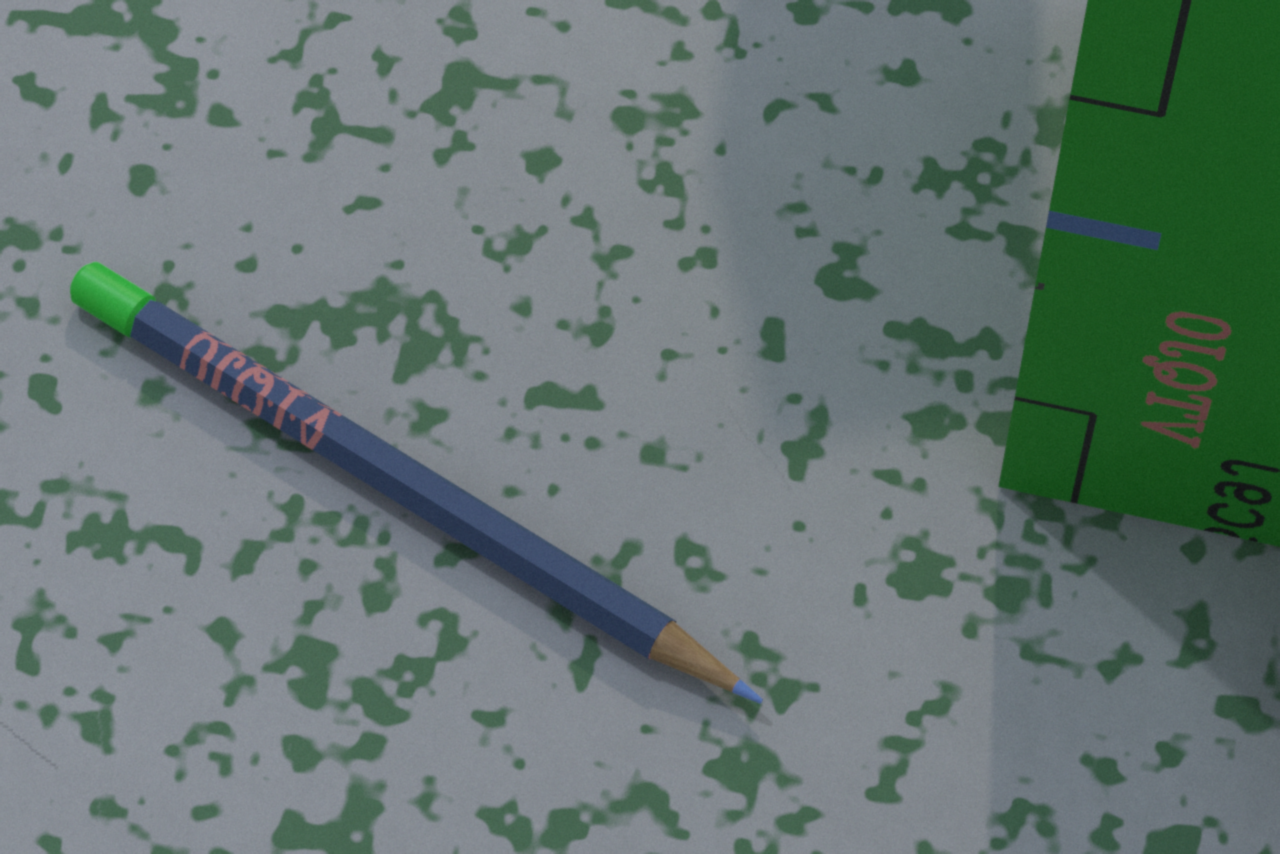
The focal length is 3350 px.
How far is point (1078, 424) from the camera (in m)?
0.512
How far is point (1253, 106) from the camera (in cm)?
43.5
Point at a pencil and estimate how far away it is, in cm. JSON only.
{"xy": [398, 476], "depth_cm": 52.7}
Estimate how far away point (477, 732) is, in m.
0.513
